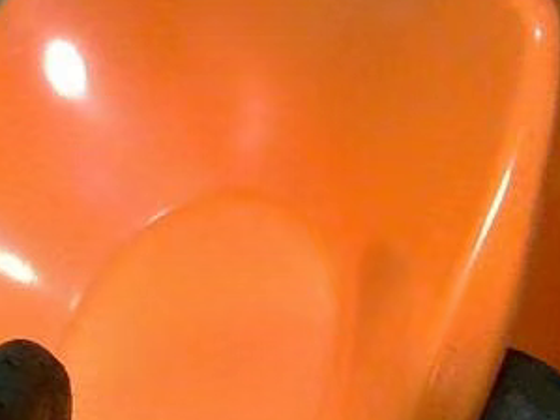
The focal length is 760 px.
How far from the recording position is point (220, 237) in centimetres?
19.5

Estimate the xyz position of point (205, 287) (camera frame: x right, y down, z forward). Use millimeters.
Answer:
(-19, 20, 191)

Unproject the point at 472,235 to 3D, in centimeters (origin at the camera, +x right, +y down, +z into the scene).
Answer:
(2.2, 0.3, 9.0)

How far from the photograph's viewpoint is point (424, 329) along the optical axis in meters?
0.087

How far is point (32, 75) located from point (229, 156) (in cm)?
6.3

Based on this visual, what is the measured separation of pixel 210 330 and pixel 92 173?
2.40 inches

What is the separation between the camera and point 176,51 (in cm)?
19.8

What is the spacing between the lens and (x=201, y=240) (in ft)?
0.650

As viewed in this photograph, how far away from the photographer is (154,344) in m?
0.192

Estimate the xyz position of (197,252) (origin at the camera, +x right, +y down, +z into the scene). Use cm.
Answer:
(-2.2, 1.1, 19.7)

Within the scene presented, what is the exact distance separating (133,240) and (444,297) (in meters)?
0.138

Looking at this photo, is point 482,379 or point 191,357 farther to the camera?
point 191,357

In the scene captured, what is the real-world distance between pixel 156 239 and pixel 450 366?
13.5 cm

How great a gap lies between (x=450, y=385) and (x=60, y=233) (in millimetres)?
156

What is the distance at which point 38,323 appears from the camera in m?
0.210

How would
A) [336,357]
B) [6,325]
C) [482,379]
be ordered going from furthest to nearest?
[6,325], [336,357], [482,379]

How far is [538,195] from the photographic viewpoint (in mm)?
91

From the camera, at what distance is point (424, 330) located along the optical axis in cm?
8.7

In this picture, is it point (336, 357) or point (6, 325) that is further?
point (6, 325)

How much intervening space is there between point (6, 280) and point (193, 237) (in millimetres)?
59

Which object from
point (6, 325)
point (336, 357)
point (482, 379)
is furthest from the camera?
point (6, 325)

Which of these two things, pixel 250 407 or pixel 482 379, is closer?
pixel 482 379

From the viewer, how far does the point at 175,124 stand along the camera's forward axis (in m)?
0.203
